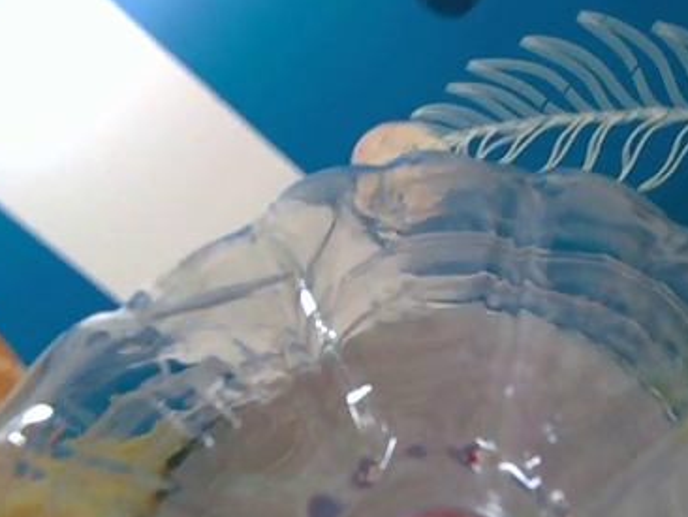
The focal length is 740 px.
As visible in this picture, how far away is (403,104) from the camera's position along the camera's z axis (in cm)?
33.9

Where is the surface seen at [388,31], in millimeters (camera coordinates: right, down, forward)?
(20, -103, 327)

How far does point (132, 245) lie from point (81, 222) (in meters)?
0.028

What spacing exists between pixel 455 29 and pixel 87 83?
0.578 feet

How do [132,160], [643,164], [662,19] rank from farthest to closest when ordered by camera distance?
1. [132,160]
2. [643,164]
3. [662,19]

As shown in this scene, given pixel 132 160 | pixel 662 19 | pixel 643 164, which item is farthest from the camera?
pixel 132 160

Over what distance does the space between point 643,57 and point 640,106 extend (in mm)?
22

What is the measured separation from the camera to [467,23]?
1.048 ft

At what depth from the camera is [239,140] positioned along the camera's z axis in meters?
0.359

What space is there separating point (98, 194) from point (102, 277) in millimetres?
46

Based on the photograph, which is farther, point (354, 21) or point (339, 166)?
point (339, 166)

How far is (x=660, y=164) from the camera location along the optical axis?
33.3 cm

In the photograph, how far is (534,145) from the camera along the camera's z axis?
338 millimetres

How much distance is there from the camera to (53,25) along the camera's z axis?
34.9cm

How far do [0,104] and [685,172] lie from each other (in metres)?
0.330

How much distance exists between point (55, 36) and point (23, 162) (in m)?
0.067

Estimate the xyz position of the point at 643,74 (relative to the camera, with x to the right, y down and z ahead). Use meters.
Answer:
(0.136, -0.083, 0.317)

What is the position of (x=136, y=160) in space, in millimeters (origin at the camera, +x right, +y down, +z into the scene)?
(-101, -48, 372)

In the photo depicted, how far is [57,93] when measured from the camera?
0.363m

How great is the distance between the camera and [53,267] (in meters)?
0.404

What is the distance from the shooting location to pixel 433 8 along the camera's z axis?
0.319 metres

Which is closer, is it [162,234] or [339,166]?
[339,166]
